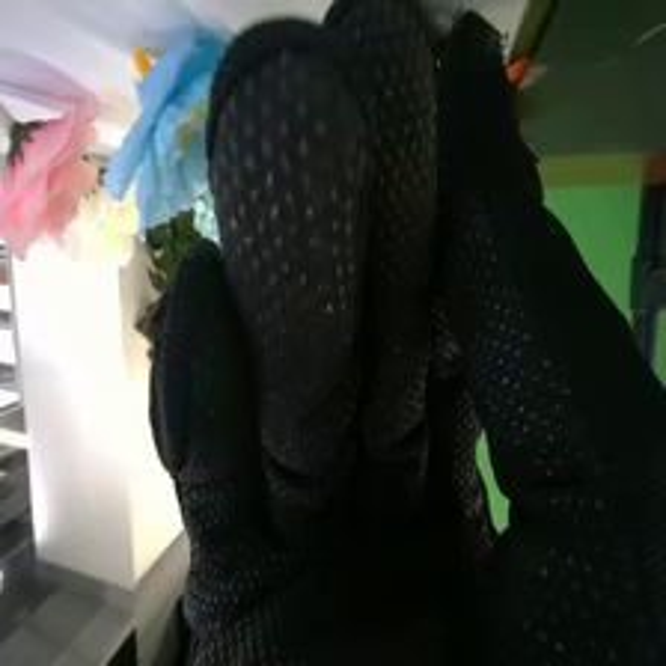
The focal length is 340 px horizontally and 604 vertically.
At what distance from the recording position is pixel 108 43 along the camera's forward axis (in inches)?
4.26

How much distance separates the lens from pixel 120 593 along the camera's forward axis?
286.7cm

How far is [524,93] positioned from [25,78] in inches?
7.47

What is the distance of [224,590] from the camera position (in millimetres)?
73

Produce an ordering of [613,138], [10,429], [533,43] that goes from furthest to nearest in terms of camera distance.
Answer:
[10,429] > [613,138] > [533,43]

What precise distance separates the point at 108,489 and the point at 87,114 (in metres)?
3.314

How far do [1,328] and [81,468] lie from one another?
1622 millimetres

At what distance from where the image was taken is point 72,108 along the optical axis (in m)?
0.131

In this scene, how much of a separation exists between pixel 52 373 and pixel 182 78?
358.4 cm

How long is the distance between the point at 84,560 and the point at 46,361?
102.0cm

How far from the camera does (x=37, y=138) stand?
0.125 m

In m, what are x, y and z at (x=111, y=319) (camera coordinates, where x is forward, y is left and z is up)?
(2.657, 1.790, 0.051)

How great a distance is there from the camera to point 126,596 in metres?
2.869

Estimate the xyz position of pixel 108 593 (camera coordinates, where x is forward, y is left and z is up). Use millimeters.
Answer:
(2892, 1979, -1283)

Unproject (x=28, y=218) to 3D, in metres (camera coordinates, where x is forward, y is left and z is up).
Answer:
(0.126, 0.116, 0.024)

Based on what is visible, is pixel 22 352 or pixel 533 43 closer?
pixel 533 43

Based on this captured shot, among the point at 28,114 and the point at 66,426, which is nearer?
the point at 28,114

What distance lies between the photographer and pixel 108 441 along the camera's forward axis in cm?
275.7

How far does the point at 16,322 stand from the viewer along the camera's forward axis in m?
2.843

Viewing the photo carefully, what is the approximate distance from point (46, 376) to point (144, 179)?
11.899 ft

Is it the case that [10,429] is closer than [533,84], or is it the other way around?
[533,84]

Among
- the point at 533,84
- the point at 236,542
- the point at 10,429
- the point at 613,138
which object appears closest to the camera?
the point at 236,542

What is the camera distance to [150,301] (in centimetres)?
288.6
